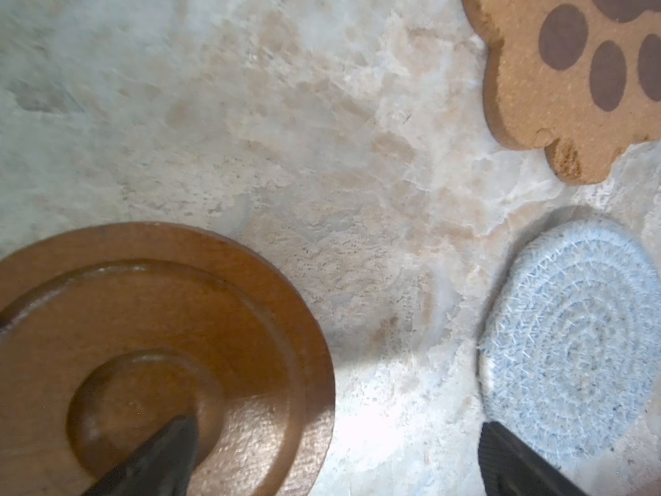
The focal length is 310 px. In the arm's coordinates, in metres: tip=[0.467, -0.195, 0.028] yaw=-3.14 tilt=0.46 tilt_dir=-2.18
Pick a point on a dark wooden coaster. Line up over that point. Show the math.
Dark wooden coaster: pixel (119, 342)
Where the gripper would land: (328, 410)
Error right in the picture ≈ -0.060 m
Error up in the picture ≈ 0.028 m
Picture right, in the arm's axes = (cos(yaw), sin(yaw)) = (cos(-3.14), sin(-3.14)) = (-1.000, -0.002)
Picture up, in the arm's axes = (-sin(yaw), cos(yaw)) = (0.002, -1.000)
Move = error right × picture right + error up × picture up = -0.060 × (-1.000, -0.002) + 0.028 × (0.002, -1.000) = (0.060, -0.028) m
Target = tip + move = (0.467, -0.195) + (0.060, -0.028) = (0.527, -0.223) m
Length of the move = √(0.060² + (-0.028)²) = 0.066 m
Lined up to begin with (within 0.02 m)? 0.066 ≥ 0.02, so no
